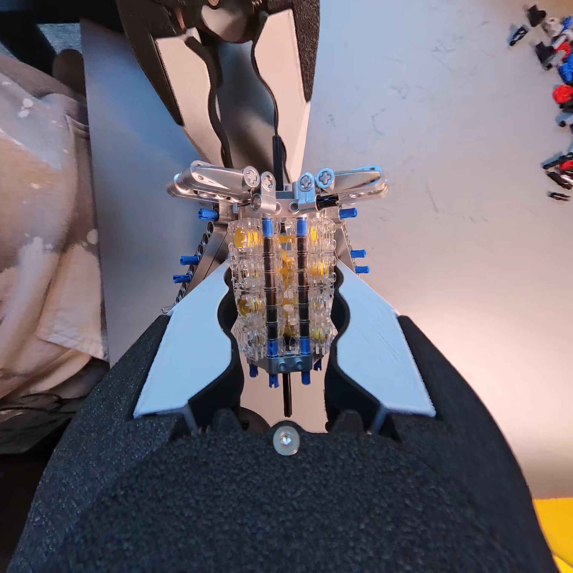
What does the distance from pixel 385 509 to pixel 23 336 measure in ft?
0.843

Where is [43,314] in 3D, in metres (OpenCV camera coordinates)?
(-0.187, 0.022, 0.185)

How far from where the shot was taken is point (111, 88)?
209 mm

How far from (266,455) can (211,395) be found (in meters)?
0.023

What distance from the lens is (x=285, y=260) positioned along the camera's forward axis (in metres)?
0.113

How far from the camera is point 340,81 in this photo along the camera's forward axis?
218 millimetres

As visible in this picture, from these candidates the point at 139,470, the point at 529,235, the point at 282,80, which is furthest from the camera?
the point at 529,235

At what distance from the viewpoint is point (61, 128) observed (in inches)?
7.30

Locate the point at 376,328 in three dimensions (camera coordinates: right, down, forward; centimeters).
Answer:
(3.3, 1.5, 8.7)

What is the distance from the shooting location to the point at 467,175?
225 mm

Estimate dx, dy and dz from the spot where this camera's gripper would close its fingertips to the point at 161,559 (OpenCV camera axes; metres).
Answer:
(-0.019, 0.057, -0.115)

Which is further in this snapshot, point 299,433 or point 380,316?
point 380,316

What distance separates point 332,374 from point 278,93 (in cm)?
16.2

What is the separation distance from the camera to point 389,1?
0.711ft

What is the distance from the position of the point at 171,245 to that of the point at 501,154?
31.7 centimetres

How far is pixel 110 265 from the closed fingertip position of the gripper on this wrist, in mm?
169

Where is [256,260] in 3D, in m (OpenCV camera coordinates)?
(-0.014, -0.012, 0.111)

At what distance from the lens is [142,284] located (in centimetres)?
21.6

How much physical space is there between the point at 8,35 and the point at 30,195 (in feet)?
0.923

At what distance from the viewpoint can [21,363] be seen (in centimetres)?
19.1

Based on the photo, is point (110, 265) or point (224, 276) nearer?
point (224, 276)

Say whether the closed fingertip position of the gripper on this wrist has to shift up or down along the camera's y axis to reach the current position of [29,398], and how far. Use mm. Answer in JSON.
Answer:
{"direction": "down", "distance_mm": 122}

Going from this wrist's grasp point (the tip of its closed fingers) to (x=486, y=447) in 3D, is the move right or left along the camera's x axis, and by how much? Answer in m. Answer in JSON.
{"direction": "right", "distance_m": 0.045}

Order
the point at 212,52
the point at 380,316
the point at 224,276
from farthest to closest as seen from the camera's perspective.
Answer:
the point at 212,52 → the point at 224,276 → the point at 380,316

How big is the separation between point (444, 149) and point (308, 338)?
231 millimetres

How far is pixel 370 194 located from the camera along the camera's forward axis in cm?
10.4

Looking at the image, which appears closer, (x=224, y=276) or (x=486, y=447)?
(x=486, y=447)
